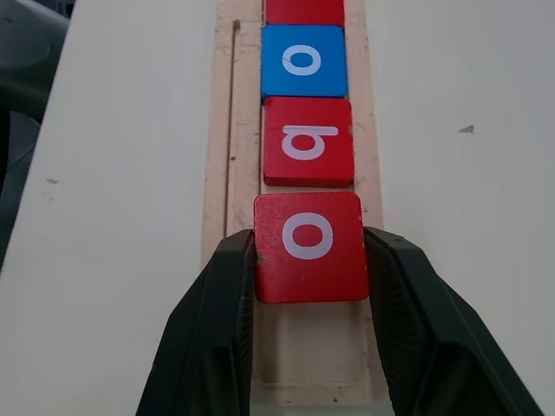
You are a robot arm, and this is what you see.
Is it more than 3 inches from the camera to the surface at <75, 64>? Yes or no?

yes

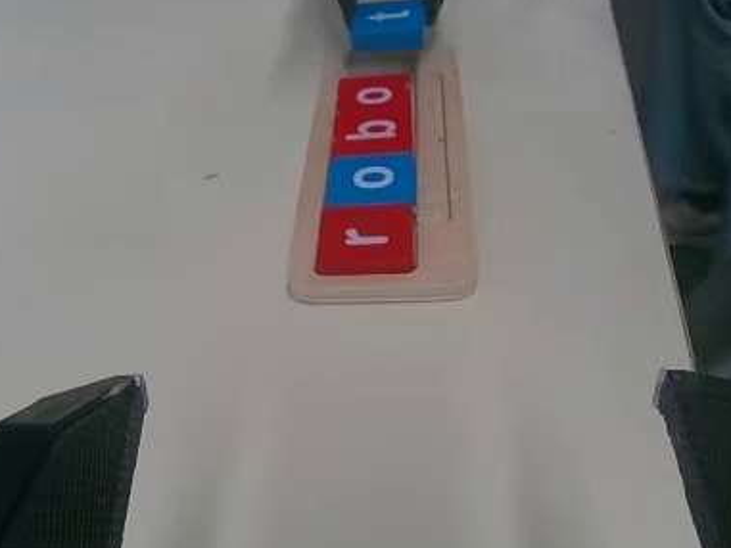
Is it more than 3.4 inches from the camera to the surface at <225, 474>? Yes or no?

yes

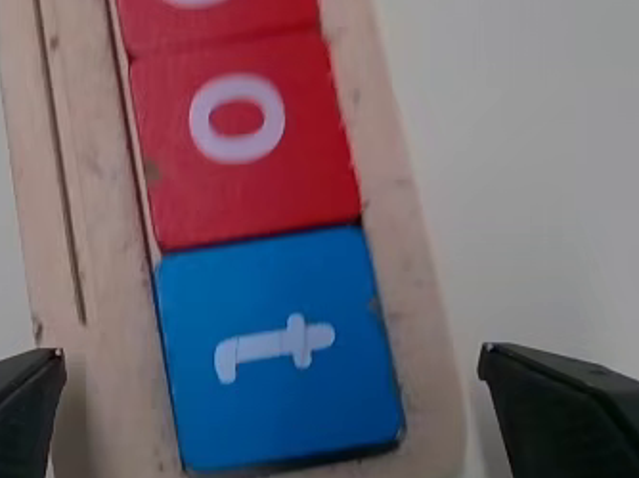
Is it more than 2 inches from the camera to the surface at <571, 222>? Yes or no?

yes

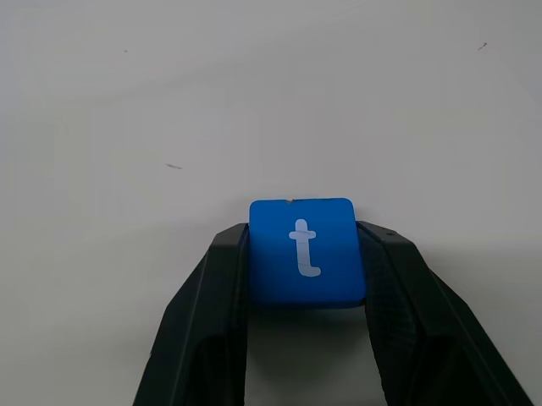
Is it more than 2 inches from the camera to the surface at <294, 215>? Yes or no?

yes

